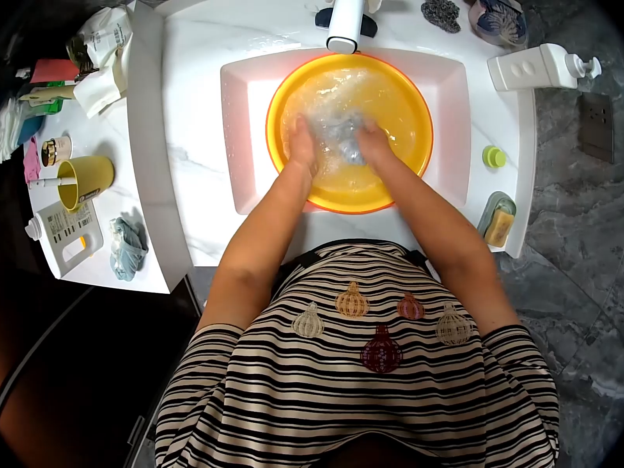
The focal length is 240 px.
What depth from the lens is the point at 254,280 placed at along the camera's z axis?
1.060 feet

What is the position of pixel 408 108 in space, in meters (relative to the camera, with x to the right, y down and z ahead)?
(0.199, -0.260, 0.420)

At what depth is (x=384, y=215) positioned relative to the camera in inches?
18.73

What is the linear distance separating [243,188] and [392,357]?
44.1 centimetres

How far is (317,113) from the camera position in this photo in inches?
17.62

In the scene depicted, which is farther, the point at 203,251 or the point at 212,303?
the point at 203,251

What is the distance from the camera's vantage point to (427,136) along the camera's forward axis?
41.5 centimetres

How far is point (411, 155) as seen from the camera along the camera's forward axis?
45.1 centimetres

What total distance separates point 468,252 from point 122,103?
2.015ft

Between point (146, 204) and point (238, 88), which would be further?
point (238, 88)

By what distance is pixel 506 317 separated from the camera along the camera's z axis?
0.595ft

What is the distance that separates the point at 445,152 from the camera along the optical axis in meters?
0.478

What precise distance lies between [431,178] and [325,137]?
0.300 metres

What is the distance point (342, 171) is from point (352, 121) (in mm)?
121

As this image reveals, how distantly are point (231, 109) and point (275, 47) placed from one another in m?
0.160

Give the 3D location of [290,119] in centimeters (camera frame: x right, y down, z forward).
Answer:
(-4.3, -23.4, 45.0)

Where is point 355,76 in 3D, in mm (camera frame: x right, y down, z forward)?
(88, -321, 407)

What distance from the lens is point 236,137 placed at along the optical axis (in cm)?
47.0

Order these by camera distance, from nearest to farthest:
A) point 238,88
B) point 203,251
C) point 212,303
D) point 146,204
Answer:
point 212,303, point 146,204, point 238,88, point 203,251

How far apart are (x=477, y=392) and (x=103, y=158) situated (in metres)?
0.627

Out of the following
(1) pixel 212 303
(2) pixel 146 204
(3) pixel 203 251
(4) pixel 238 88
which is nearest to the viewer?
(1) pixel 212 303

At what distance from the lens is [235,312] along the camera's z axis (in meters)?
0.255
